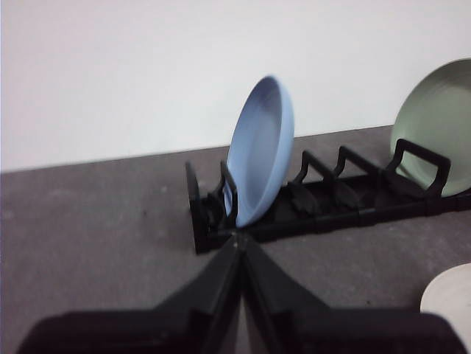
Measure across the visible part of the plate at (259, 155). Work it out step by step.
True size ≈ 17.4 cm
Edges: (240, 226), (279, 82)
Size in the image = √((279 − 240)² + (226 − 82)²) = 149 px
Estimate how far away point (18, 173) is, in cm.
66.4
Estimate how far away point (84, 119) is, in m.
0.68
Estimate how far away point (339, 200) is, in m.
0.47
